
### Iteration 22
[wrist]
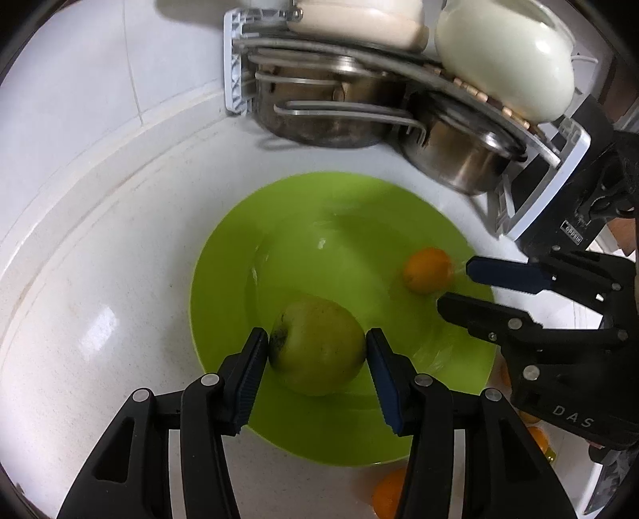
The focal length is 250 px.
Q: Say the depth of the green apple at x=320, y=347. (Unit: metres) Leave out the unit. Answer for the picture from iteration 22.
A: 0.096

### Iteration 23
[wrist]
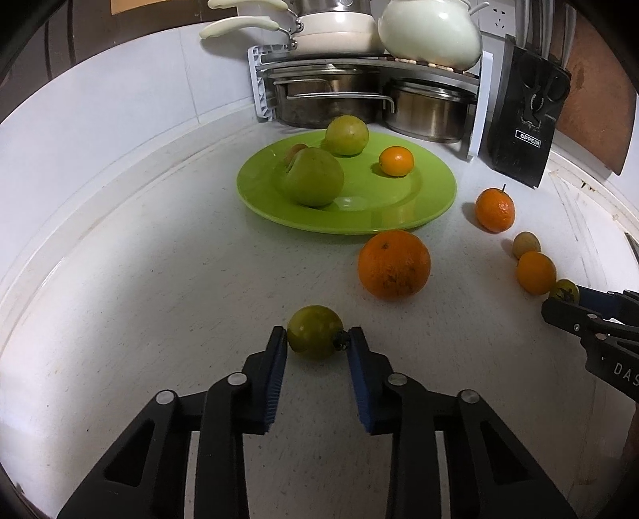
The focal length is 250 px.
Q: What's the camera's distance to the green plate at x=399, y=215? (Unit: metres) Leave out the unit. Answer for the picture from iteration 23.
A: 0.175
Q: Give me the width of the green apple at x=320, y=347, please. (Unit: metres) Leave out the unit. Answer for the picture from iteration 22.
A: 0.044
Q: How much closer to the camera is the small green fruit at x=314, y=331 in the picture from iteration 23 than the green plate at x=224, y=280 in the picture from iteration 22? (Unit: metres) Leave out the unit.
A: 0.038
